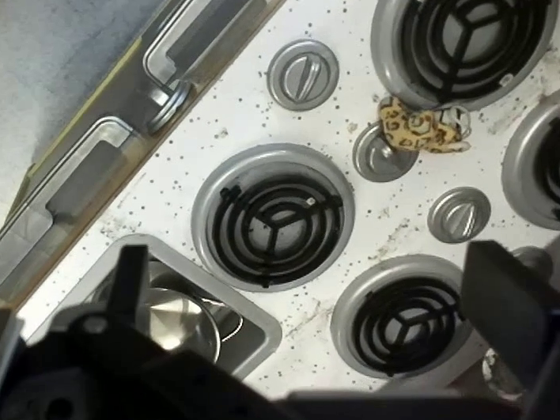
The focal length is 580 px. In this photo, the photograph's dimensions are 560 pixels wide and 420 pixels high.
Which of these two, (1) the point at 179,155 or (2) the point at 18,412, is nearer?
(2) the point at 18,412

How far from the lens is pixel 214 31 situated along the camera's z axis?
50.3 cm

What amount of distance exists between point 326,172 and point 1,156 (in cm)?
72.4

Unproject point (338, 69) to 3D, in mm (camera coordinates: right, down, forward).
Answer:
(43, -106, 441)

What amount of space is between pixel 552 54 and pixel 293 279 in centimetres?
27.0

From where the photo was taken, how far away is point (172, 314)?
518mm

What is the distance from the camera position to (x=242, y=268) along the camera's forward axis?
49.4cm

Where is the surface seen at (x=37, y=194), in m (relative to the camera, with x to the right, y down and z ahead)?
(-0.248, -0.015, 0.571)

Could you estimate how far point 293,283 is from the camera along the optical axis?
517mm

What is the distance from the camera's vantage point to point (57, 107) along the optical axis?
3.125 ft

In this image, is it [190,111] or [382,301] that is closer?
[190,111]

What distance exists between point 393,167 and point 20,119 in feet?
2.35

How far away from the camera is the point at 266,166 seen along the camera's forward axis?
1.504ft

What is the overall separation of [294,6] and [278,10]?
0.01 m

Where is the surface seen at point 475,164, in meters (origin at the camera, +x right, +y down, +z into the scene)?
(0.163, -0.038, 0.512)

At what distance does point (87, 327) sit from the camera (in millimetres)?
108

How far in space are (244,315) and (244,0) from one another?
0.28 metres

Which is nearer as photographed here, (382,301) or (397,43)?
(397,43)

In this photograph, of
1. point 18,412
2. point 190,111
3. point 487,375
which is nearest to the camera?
point 18,412

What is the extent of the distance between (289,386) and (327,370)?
4.1 cm

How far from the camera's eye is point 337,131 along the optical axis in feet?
1.53

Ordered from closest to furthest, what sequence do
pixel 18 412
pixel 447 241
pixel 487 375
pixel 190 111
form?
pixel 18 412, pixel 190 111, pixel 447 241, pixel 487 375

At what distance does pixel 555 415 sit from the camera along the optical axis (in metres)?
0.09
